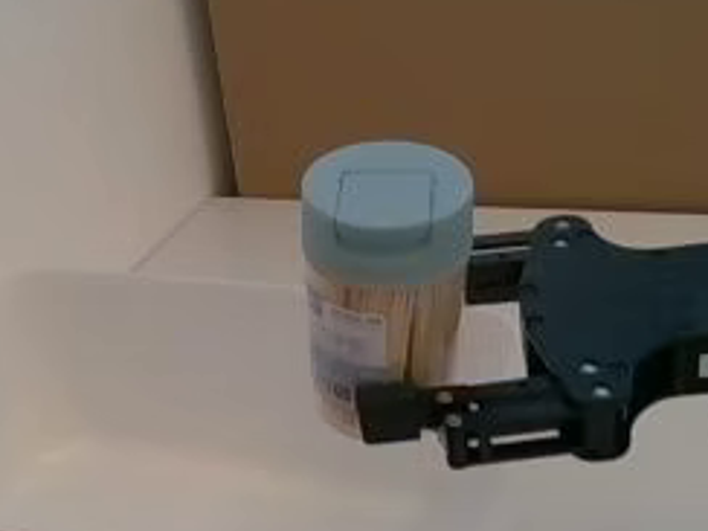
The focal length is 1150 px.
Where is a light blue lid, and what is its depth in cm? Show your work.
Position in the image: (387, 207)
Edge pixels: (303, 213), (471, 213)
Span in the image = 471 − 303 = 168 px
Real span ≈ 4.8 cm
Distance = focal length × real span ÷ span in the image = 1150 × 4.8 ÷ 168 = 32.9 cm
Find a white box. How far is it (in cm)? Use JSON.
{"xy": [108, 488], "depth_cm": 62.0}
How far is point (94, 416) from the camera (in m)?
0.639
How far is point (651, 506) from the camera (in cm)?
55.3
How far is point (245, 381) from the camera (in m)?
0.587
